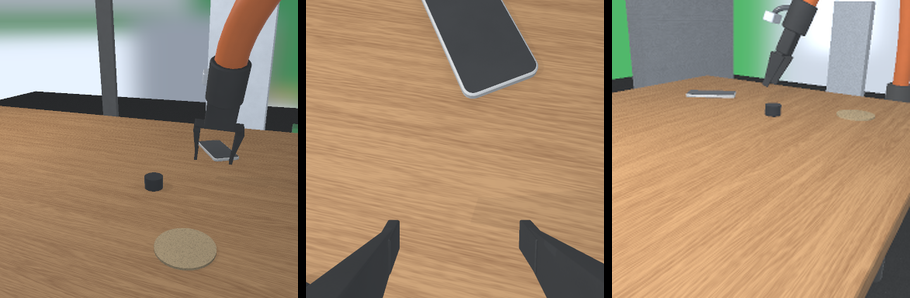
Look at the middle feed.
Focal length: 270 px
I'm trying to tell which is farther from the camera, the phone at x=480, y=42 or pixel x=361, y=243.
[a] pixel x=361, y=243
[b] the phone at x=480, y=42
[b] the phone at x=480, y=42
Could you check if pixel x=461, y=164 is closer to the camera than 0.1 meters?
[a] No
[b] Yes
[a] No
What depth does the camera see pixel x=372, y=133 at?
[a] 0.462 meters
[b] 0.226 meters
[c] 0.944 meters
[b] 0.226 meters
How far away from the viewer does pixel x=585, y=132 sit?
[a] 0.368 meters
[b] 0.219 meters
[b] 0.219 meters
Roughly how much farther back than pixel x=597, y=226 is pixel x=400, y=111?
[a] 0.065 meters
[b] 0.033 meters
[b] 0.033 meters
